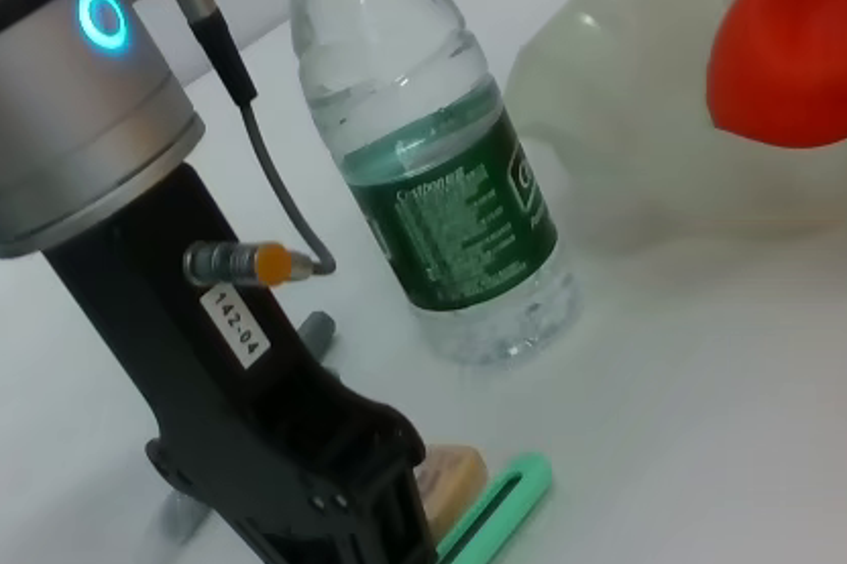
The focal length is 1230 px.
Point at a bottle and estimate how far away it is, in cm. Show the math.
Location: (402, 92)
Edge pixels: (330, 149), (487, 70)
Size in the image = sqrt((487 - 330)^2 + (149 - 70)^2) = 176 px
Physical size: about 5.7 cm
Depth = focal length * physical size / size in the image = 1230 * 5.7 / 176 = 39.8 cm
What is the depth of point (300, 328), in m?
0.50
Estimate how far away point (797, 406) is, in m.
0.36
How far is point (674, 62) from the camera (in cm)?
52.1
